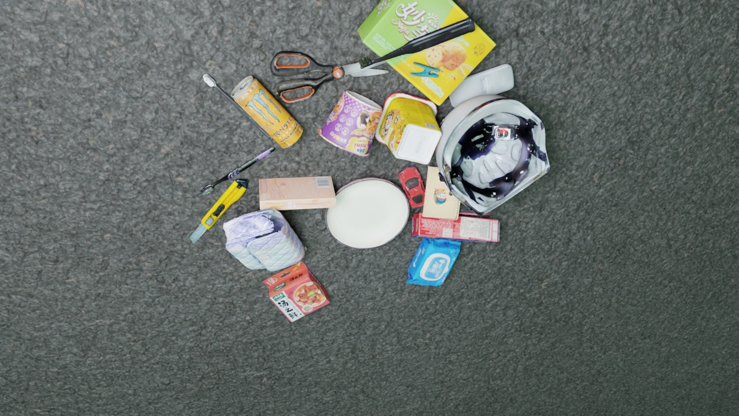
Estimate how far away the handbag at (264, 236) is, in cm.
113.7
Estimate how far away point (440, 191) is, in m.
1.174
